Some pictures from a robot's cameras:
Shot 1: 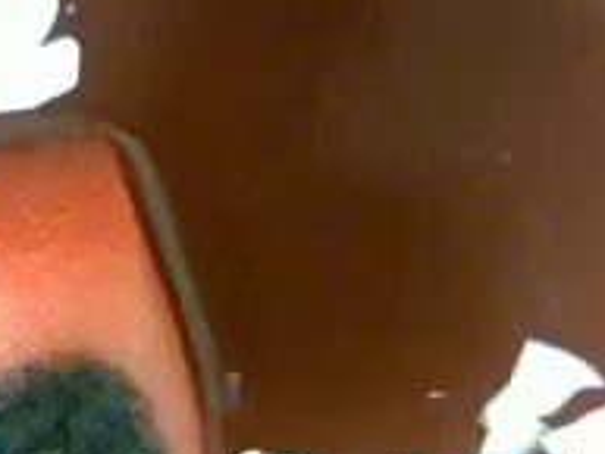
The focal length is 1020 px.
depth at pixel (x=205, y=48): 83 millimeters
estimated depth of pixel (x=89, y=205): 85 millimeters
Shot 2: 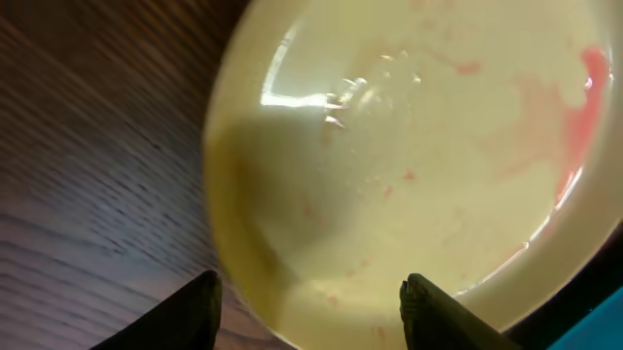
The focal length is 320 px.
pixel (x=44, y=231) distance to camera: 118 millimeters
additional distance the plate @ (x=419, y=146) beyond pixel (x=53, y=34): 32 millimeters
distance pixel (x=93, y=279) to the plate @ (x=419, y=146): 145 millimeters
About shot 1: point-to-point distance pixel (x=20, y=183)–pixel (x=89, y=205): 6 millimeters
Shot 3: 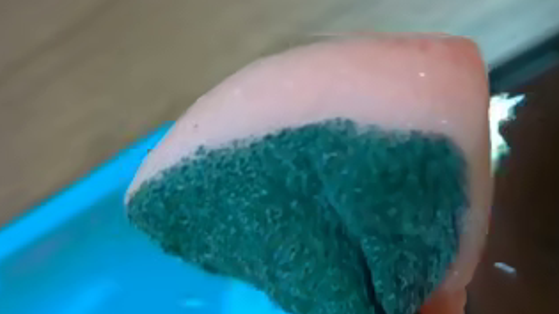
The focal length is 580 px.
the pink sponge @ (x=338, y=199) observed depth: 77 millimeters
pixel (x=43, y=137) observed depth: 471 millimeters
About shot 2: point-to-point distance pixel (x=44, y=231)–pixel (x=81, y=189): 23 millimeters
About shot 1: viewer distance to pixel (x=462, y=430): 96 millimeters
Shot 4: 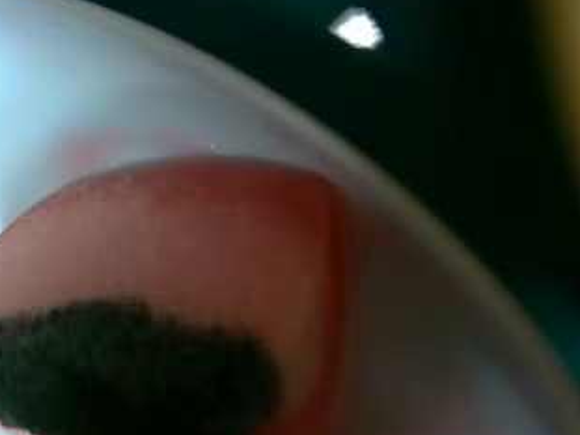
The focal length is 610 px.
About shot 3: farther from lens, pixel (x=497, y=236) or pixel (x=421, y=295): pixel (x=497, y=236)
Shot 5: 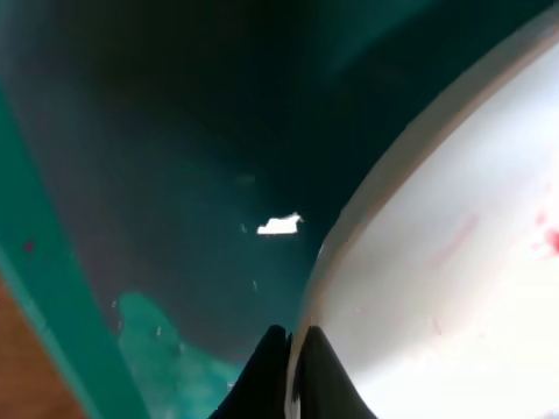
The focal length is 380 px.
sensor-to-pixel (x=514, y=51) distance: 84 millimeters
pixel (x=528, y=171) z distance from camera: 93 millimeters
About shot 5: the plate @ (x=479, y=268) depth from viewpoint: 105 millimeters
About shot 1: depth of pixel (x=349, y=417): 94 millimeters
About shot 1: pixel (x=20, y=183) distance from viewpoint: 84 millimeters
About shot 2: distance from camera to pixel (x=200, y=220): 131 millimeters
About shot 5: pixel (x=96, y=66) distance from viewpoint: 95 millimeters
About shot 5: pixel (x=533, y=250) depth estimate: 104 millimeters
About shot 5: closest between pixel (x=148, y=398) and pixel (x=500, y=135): pixel (x=500, y=135)
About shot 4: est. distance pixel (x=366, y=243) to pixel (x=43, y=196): 53 millimeters
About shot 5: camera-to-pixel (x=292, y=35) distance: 89 millimeters
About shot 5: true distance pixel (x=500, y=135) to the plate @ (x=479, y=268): 38 millimeters
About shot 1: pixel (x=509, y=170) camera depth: 90 millimeters
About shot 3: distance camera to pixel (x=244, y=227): 83 millimeters
